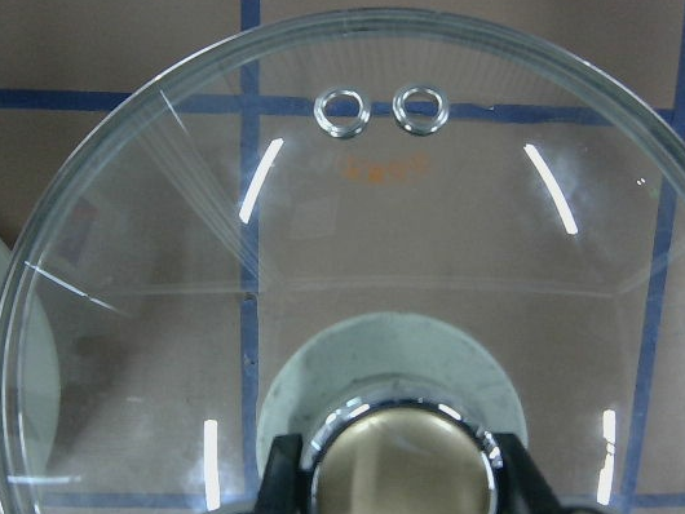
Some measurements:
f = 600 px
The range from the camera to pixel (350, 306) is 34 centimeters.
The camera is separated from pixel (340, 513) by 13 centimeters.
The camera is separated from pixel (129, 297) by 32 centimeters.
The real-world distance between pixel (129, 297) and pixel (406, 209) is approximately 16 centimeters.
